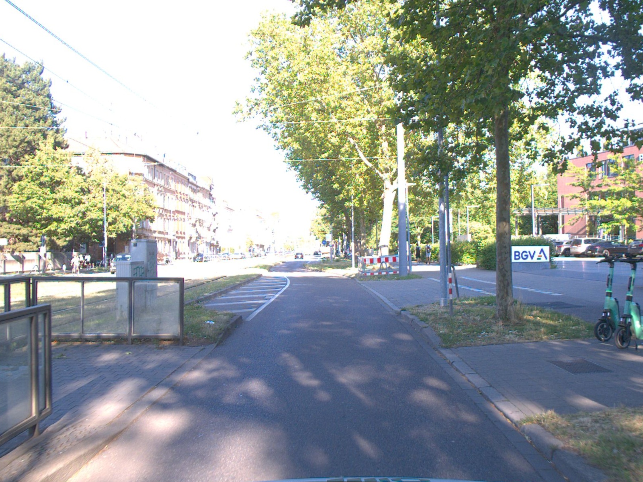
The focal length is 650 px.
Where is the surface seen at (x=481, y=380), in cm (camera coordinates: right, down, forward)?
(178, 148, 718)

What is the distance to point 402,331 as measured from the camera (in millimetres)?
11104

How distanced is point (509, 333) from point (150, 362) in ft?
17.6

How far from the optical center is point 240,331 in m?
11.1

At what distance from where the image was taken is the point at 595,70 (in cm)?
1187

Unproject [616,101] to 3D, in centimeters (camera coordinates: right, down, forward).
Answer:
(541, -244, 1171)

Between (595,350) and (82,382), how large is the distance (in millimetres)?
6282

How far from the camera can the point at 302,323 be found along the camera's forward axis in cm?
1240

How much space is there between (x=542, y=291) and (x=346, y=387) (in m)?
13.2

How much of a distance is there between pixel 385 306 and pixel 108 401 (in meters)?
10.7

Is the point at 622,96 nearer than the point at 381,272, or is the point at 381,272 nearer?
the point at 622,96

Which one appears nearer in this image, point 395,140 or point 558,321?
point 558,321

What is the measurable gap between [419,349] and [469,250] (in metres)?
40.0

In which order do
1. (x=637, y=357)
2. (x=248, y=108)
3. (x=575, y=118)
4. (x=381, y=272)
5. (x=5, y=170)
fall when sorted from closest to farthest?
1. (x=637, y=357)
2. (x=575, y=118)
3. (x=381, y=272)
4. (x=248, y=108)
5. (x=5, y=170)

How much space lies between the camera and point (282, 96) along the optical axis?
3573cm

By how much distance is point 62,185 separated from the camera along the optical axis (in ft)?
182

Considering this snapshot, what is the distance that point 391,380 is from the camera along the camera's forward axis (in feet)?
23.4

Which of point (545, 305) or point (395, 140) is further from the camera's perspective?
point (395, 140)

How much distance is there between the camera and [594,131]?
1303 cm

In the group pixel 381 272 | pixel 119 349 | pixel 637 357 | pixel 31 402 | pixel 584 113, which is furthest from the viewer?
pixel 381 272

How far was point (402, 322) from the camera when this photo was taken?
12.5 m

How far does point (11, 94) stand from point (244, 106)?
36788 millimetres

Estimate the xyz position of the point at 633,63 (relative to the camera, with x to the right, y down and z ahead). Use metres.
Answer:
(4.84, -2.63, 9.90)
